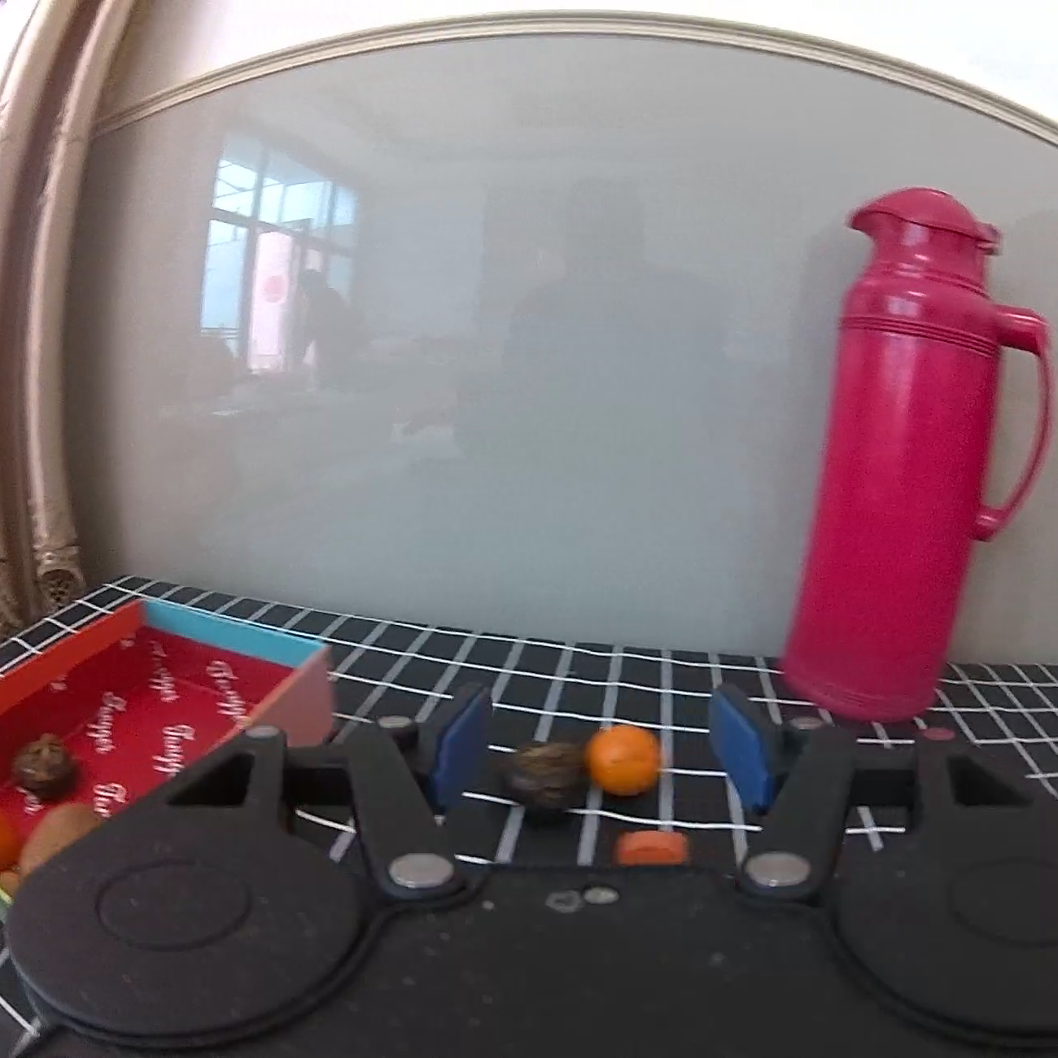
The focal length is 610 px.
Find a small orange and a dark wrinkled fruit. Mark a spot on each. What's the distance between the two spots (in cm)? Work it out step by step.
Small orange: pixel (623, 758), depth ≈ 29.9 cm
Dark wrinkled fruit: pixel (546, 780), depth ≈ 28.6 cm
Gap across the image ≈ 4.0 cm
Depth gap = 29.9 - 28.6 = 1.3 cm
Distance = √(gap across the image² + depth gap²) = √(4.0² + 1.3²) = 4.2 cm
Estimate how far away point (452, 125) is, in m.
0.407
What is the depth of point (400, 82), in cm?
39.4
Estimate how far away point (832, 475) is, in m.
0.404
